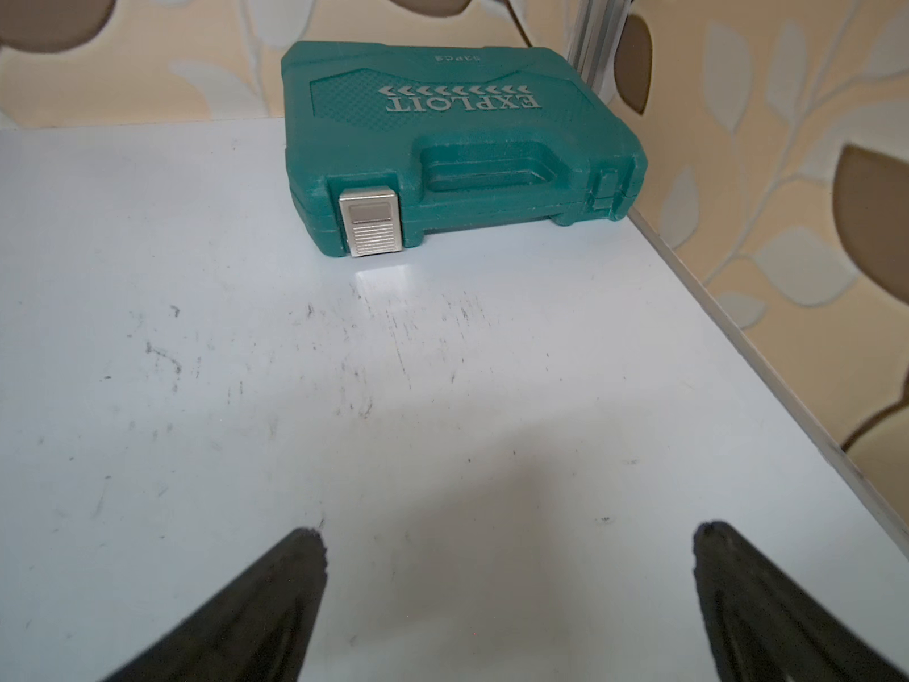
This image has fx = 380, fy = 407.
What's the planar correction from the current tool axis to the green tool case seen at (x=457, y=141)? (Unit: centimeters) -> Left by 3.5 centimeters and up by 8.1 centimeters.
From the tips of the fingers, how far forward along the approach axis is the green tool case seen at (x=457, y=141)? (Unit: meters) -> Around 0.232 meters.
